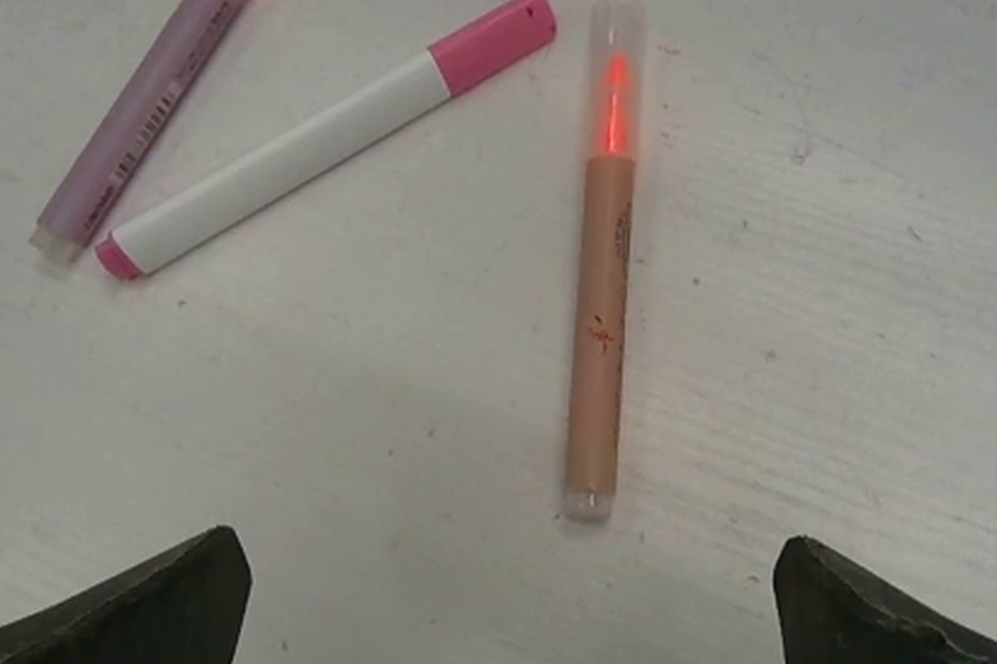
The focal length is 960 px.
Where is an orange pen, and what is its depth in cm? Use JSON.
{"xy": [614, 20], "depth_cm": 22.0}
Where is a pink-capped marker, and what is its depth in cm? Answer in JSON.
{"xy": [494, 40], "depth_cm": 22.3}
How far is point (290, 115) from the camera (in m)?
0.234
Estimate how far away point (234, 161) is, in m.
0.226
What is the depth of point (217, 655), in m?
0.142
